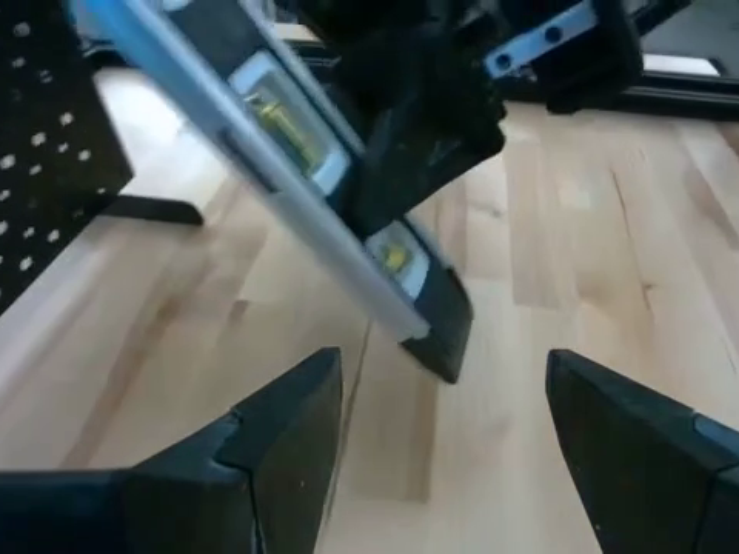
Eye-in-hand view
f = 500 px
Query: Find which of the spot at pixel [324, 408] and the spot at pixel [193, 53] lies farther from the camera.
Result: spot at pixel [193, 53]
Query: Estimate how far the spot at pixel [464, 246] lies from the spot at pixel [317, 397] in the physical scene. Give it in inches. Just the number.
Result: 11.3
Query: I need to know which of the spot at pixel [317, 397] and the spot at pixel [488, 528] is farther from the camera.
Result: spot at pixel [488, 528]
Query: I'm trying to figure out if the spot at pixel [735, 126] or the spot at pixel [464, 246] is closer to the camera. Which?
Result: spot at pixel [464, 246]
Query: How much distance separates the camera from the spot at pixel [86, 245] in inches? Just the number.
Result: 14.2
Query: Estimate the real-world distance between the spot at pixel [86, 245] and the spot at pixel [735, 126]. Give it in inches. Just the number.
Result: 23.8
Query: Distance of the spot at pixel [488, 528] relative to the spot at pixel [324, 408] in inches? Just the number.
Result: 6.7
